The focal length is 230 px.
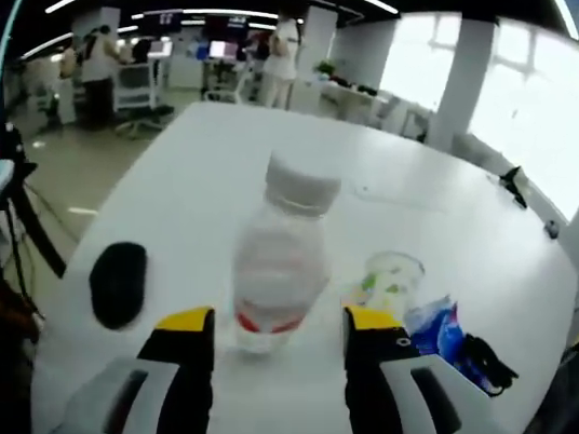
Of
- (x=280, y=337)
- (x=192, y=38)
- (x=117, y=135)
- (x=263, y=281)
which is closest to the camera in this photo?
(x=263, y=281)

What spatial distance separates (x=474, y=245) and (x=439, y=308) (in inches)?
14.29

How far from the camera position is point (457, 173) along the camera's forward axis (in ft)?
2.868

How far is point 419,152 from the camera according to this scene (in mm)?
916

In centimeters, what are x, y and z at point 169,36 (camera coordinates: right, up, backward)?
(-166.1, 253.1, -212.0)

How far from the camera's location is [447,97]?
232.3 cm

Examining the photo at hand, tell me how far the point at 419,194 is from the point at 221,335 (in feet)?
1.889

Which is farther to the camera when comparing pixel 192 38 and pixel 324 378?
pixel 192 38

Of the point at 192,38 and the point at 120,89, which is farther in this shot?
the point at 192,38

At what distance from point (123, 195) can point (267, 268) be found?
34.1 centimetres

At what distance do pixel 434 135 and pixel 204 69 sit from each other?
135.38 inches

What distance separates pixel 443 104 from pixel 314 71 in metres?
2.092

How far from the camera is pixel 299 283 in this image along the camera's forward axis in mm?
116

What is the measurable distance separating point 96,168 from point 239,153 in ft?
6.662

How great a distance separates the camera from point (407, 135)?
9.018 ft

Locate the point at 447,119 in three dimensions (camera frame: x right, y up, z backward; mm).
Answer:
(2205, 1319, -2398)

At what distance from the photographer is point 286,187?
9.2 cm

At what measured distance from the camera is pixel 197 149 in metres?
0.488

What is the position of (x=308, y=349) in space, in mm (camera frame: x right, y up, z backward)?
(21, -136, -207)

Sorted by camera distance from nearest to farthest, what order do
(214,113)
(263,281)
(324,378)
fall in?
(263,281) → (324,378) → (214,113)

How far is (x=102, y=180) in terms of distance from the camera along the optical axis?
4.828 ft

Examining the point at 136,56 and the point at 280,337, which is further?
the point at 136,56

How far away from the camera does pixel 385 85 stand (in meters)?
3.684
